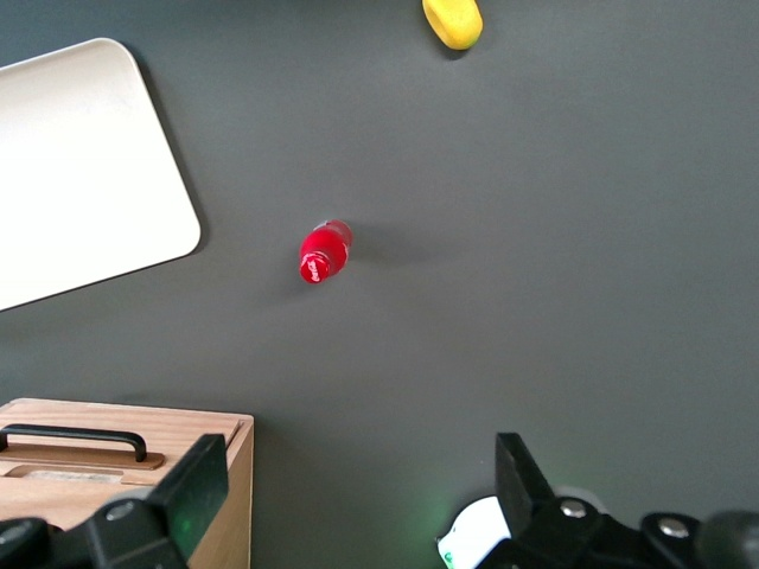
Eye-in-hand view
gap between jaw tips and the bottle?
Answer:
13.5 inches.
